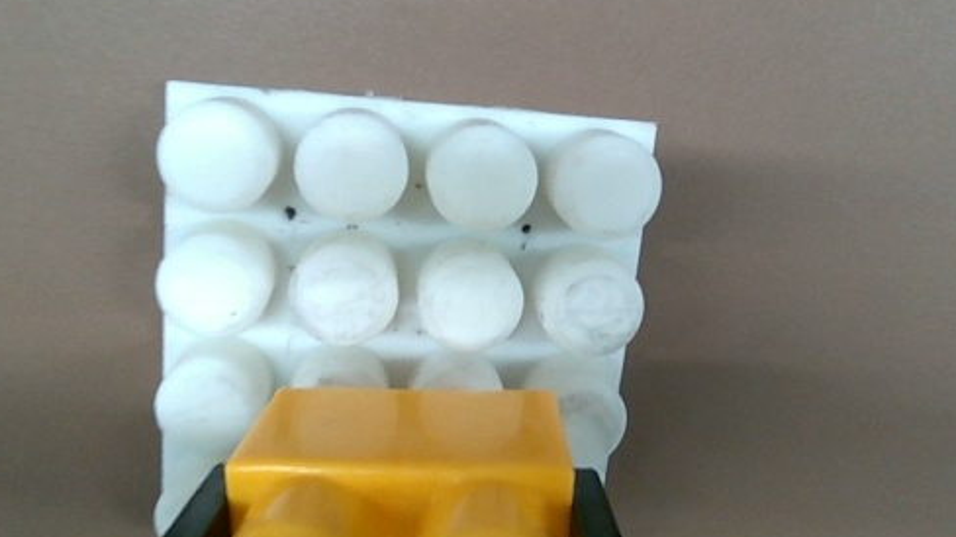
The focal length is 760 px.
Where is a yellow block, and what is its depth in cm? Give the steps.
Position in the image: (414, 508)
Edges: (236, 530), (567, 534)
Size in the image = √((567 − 236)² + (534 − 530)²) = 331 px
True size ≈ 5.8 cm
Distance from the camera = focal length × true size / size in the image = 760 × 5.8 / 331 = 13.3 cm
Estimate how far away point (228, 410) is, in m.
0.185
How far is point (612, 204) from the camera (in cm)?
18.3
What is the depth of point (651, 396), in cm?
22.4
